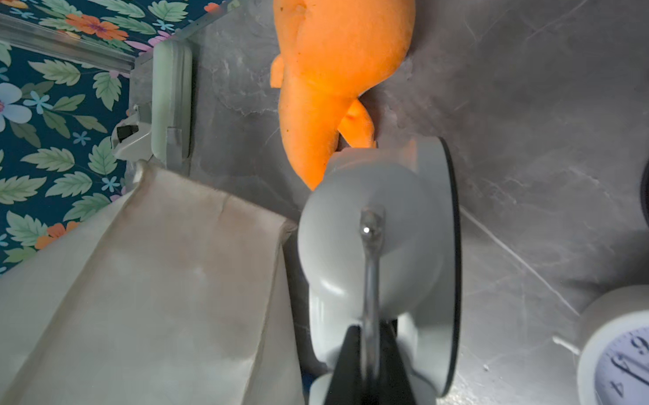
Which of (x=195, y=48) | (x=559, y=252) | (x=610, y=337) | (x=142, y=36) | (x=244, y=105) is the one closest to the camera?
(x=610, y=337)

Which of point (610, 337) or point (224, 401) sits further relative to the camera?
point (224, 401)

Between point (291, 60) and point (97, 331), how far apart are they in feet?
0.723

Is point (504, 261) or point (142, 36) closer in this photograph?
point (504, 261)

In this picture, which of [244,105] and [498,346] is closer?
[498,346]

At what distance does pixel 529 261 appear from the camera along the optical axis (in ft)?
0.631

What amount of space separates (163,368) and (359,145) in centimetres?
21.4

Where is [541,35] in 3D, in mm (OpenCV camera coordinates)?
(152, -109, 181)

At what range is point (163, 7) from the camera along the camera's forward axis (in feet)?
1.574

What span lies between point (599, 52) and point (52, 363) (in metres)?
0.389

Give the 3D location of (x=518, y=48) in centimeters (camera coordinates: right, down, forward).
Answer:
(14.1, -10.5, 19.1)

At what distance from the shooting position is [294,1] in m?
0.196

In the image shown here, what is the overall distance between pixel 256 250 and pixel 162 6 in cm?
42.7

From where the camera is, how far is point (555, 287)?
0.183 metres

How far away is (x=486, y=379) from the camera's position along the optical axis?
0.214 meters

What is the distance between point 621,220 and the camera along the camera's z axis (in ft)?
0.521

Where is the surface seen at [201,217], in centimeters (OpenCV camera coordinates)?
(-10.9, 1.1, 28.7)

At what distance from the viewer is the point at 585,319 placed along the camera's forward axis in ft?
0.543

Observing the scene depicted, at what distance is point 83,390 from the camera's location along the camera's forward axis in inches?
8.49

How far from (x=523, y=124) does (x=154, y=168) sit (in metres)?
0.307

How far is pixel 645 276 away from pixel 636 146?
71 millimetres

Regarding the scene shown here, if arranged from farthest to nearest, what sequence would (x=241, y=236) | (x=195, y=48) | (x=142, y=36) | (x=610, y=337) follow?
(x=142, y=36)
(x=195, y=48)
(x=241, y=236)
(x=610, y=337)

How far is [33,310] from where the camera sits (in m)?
0.222
